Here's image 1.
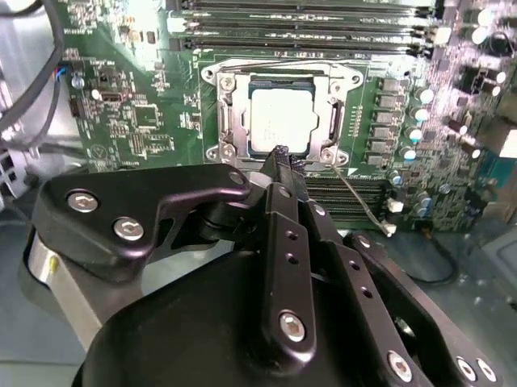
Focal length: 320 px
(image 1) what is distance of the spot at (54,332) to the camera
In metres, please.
The depth is 0.180 metres.

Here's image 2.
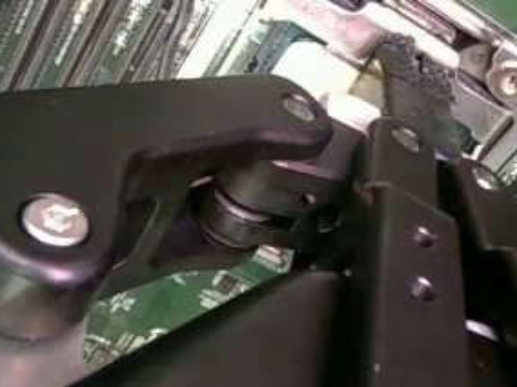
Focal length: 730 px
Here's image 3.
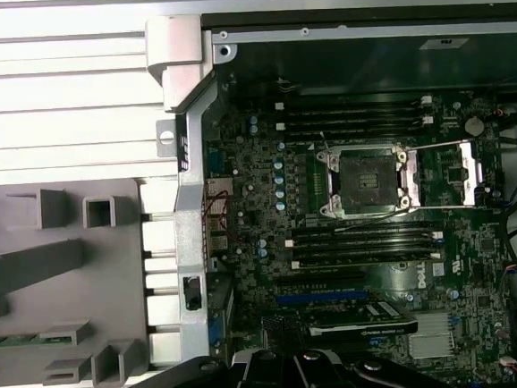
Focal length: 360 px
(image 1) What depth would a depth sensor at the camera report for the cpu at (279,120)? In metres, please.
The camera is 0.211 metres from the cpu at (279,120).

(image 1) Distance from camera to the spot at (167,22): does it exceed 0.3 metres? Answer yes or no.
no

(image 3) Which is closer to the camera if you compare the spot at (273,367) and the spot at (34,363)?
The spot at (273,367).

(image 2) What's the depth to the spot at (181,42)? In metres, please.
It's roughly 0.159 metres from the lens.

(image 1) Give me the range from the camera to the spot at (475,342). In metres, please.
About 0.178 metres.

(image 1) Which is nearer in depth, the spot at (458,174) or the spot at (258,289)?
The spot at (258,289), it seems.

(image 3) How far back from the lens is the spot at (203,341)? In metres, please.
About 0.209 metres from the camera.

